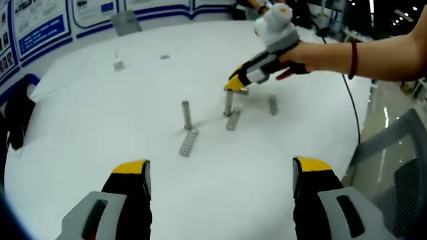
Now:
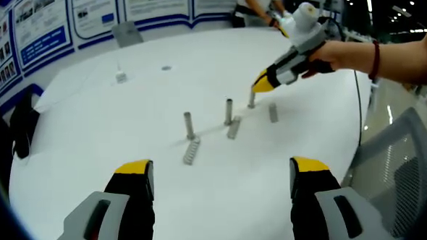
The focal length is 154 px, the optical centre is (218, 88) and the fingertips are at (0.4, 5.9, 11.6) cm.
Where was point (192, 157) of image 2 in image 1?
[189, 148]
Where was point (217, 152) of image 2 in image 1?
[216, 143]
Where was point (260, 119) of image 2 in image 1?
[259, 111]
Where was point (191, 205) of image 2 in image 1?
[189, 199]
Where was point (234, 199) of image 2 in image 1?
[232, 194]
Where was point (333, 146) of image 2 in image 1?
[332, 143]
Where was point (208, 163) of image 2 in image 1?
[207, 155]
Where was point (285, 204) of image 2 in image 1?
[285, 200]
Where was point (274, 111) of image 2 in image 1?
[274, 104]
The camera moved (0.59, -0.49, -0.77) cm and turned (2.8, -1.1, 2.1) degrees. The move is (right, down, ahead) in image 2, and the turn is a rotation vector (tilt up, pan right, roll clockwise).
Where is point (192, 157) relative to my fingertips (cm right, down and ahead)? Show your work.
Same point in image 1: (189, 148)
Lens distortion: small
With the camera's turn undone = (189, 148) rotated by (-2.8, 1.1, -2.1) degrees = (194, 158)
Shift in x = 194 − 192 = 2 px, too small to triangulate
Estimated depth ≈ 23.3 cm
Right of the camera ≈ -4.3 cm
Down from the camera ≈ 11.2 cm
From the fingertips = (right, down, depth) − fingertips = (-4.3, 11.2, 23.3) − (0.4, 5.9, 11.6) = (-4.7, 5.3, 11.7) cm
Between the fingers? no
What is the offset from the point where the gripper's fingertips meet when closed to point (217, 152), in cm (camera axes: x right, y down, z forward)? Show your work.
Same point in image 1: (216, 143)
Lens distortion: small
With the camera's turn undone = (216, 143) rotated by (-2.8, 1.1, -2.1) degrees = (221, 152)
Shift in x = 221 − 217 = 4 px, too small to triangulate
Estimated depth ≈ 24.8 cm
Right of the camera ≈ -0.2 cm
Down from the camera ≈ 10.9 cm
From the fingertips = (right, down, depth) − fingertips = (-0.2, 10.9, 24.8) − (0.4, 5.9, 11.6) = (-0.6, 5.0, 13.2) cm
Between the fingers? no
